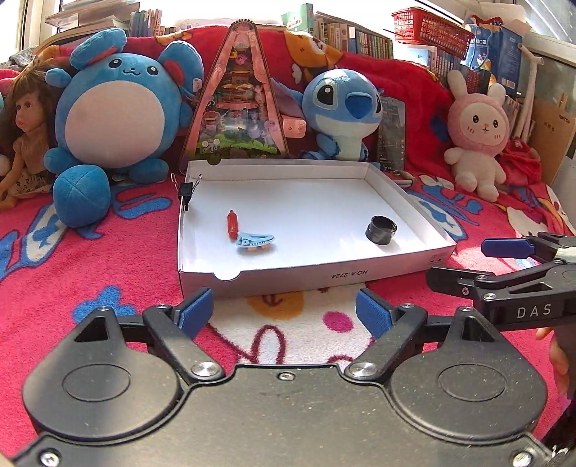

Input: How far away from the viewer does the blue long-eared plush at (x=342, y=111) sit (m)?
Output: about 0.384 m
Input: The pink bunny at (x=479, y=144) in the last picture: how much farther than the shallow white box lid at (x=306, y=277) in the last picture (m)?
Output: about 0.250 m
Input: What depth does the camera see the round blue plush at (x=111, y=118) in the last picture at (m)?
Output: about 0.273 m
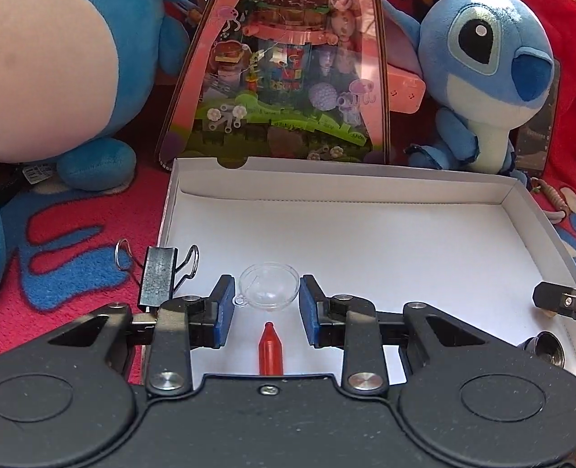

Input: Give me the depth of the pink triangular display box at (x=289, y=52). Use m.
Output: about 0.200 m
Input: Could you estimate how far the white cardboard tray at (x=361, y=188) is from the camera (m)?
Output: about 0.237 m
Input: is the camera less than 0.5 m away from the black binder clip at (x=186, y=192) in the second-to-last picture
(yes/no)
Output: yes
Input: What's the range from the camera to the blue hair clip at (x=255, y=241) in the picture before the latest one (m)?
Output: about 0.266 m
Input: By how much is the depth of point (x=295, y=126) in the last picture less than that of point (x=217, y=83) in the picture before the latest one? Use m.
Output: 0.099 m
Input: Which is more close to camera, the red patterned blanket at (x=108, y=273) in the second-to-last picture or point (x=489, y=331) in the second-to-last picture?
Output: point (x=489, y=331) in the second-to-last picture
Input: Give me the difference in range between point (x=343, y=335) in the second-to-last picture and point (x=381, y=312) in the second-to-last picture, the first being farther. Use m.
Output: about 0.097 m
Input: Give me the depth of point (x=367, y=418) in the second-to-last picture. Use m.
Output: about 0.042 m
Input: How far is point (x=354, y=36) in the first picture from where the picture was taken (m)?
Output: about 0.472 m
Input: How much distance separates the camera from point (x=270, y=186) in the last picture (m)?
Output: about 0.224 m
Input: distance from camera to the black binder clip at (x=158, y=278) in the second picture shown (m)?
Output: about 0.141 m
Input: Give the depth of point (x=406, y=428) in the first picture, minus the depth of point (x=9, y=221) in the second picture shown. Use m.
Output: -0.138 m
